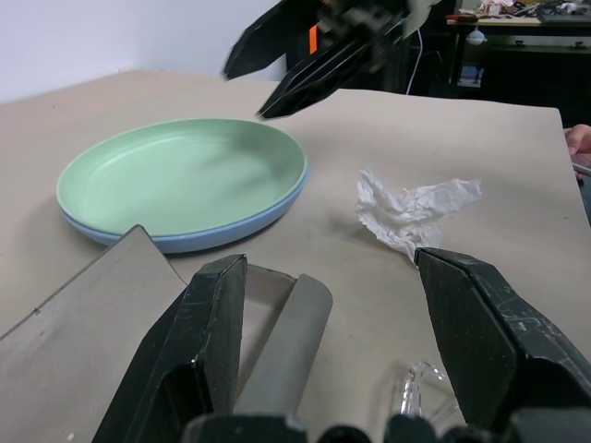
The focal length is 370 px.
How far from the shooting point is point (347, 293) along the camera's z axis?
21.5 centimetres

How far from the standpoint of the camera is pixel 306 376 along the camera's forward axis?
6.14 inches

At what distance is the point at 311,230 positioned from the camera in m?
0.27

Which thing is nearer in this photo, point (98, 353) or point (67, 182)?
point (98, 353)

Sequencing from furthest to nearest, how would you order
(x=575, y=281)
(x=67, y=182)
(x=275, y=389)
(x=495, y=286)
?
(x=67, y=182) > (x=575, y=281) > (x=275, y=389) > (x=495, y=286)

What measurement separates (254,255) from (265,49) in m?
0.13

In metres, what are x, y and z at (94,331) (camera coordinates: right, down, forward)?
(-0.088, 0.047, 0.158)

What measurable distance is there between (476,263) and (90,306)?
6.03 inches

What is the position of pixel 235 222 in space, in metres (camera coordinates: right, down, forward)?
(-0.037, 0.000, 0.227)

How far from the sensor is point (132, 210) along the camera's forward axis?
0.29m

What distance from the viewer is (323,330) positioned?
0.19 metres

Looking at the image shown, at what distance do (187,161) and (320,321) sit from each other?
0.24 meters

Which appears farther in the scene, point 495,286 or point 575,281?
point 575,281

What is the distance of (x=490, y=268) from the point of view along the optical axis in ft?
0.26

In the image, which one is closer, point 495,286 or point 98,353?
point 495,286

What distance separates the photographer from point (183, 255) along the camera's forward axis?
0.780 ft

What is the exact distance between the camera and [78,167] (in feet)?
1.00

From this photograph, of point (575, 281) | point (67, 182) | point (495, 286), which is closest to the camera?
point (495, 286)

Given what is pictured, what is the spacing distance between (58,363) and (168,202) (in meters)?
0.17

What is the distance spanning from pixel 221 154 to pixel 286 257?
16.6cm

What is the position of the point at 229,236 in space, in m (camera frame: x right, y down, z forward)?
(-0.042, 0.008, 0.232)

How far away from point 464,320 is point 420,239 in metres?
0.16

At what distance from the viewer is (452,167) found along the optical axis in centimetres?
35.1
